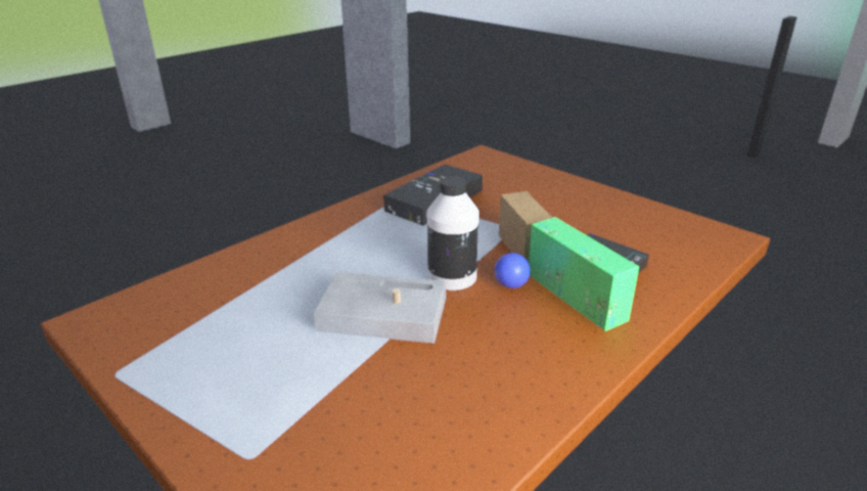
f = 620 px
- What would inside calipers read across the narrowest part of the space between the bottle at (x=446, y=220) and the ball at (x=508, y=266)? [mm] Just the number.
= 23
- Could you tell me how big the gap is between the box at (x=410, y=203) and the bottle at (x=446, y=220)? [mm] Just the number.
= 108
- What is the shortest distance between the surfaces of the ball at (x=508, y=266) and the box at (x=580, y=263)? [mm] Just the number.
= 11
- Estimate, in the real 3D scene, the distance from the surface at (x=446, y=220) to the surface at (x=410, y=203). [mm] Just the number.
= 198
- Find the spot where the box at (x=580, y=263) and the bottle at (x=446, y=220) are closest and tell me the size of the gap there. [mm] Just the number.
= 66
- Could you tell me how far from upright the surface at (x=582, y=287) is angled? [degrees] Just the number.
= 0
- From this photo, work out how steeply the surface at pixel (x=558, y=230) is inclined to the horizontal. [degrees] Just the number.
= 0
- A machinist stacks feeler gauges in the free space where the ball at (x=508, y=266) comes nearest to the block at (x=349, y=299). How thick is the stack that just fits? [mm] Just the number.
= 66
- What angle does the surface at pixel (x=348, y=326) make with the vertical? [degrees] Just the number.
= 0
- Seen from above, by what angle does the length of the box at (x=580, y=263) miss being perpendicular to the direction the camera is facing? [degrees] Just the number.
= 59
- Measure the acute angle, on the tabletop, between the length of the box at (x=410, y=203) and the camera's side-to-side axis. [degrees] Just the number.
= 52
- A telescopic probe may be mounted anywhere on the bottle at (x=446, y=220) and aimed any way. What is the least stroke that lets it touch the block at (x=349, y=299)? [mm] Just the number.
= 20
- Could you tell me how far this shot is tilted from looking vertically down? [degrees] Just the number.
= 60
